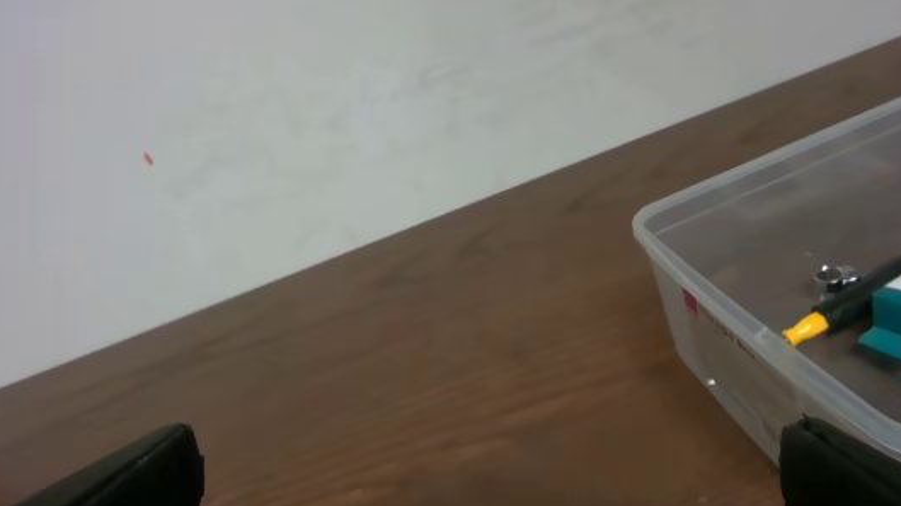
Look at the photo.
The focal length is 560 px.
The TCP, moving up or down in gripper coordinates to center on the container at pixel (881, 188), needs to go 4.5 cm down.
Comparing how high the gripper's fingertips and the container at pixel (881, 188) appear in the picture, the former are lower.
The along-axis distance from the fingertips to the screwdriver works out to 19.4 cm.
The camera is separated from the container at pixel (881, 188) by 34.7 cm.
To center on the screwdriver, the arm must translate right.
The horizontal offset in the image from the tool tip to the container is 23.3 cm to the right.
